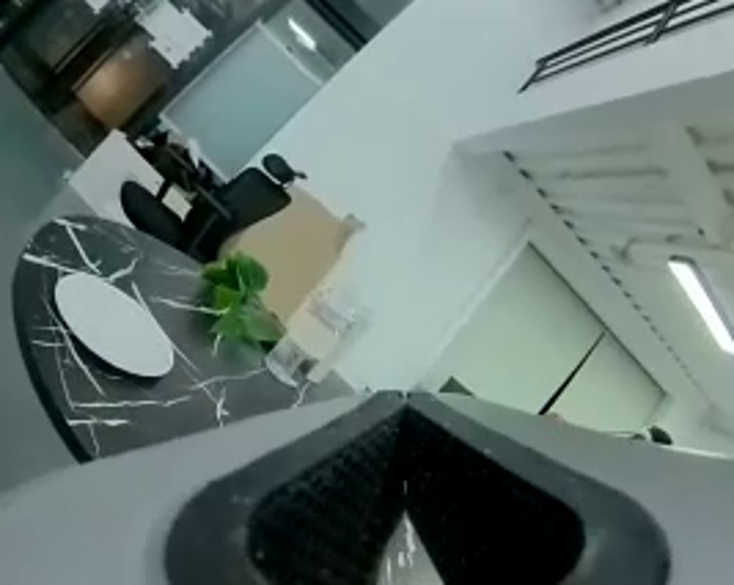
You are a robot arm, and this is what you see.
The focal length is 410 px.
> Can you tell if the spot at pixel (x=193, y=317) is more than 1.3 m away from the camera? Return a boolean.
false
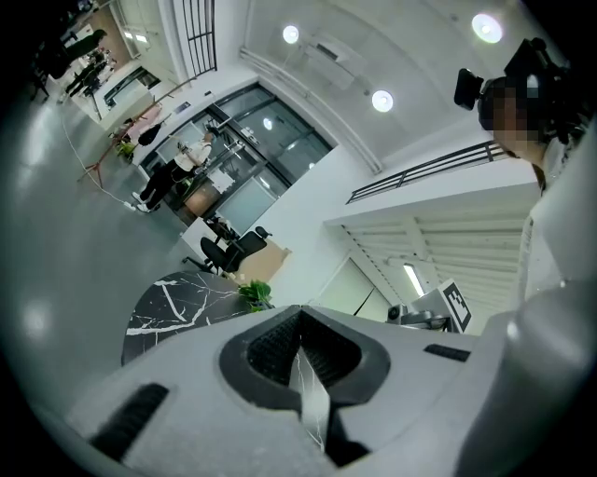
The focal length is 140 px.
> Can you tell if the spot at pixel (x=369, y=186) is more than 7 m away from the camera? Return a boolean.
false
